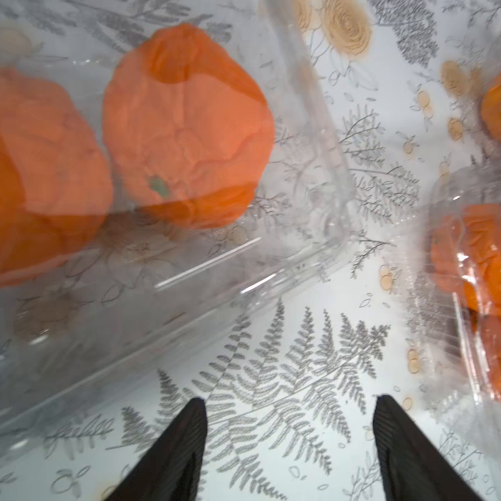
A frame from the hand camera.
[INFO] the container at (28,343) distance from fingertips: 11 centimeters
